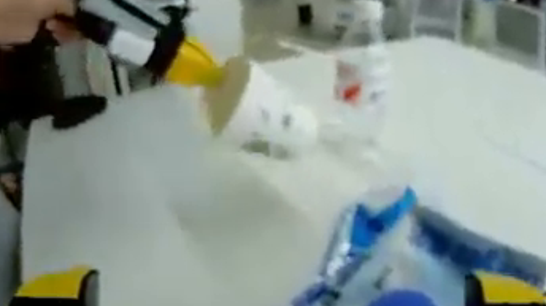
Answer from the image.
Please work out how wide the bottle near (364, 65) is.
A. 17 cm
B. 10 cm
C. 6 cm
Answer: C.
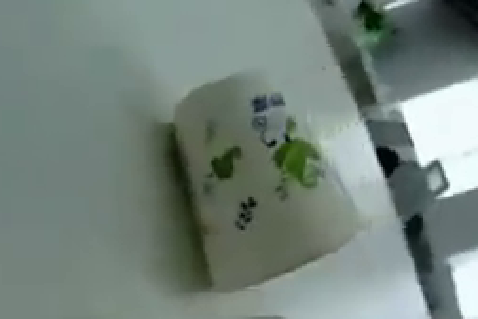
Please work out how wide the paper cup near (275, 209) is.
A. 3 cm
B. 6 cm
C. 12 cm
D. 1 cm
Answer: B.
